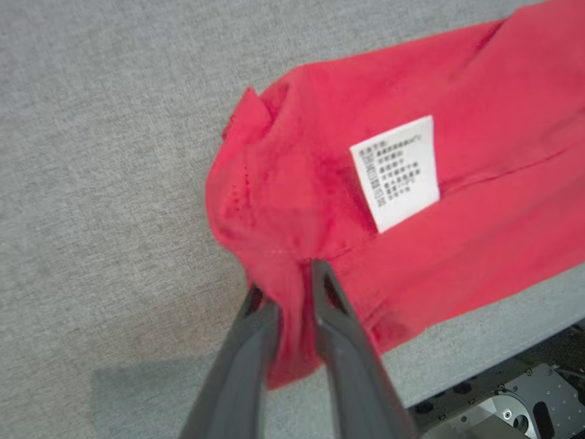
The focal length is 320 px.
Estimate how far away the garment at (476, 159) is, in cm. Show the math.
Real size ~ 13.9 cm
Endpoints: (436, 35), (519, 291)
Size in pixels = sqrt((519 - 436)**2 + (291 - 35)**2) = 269 px
Depth = focal length * real size / size in pixels = 320 * 13.9 / 269 = 16.5 cm
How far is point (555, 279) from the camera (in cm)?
17.6
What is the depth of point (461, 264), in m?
0.155
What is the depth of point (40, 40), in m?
0.125
